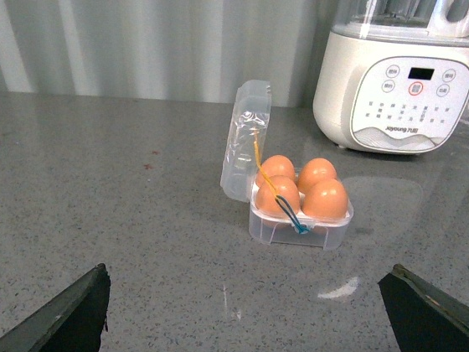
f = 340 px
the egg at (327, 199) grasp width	4.0 cm
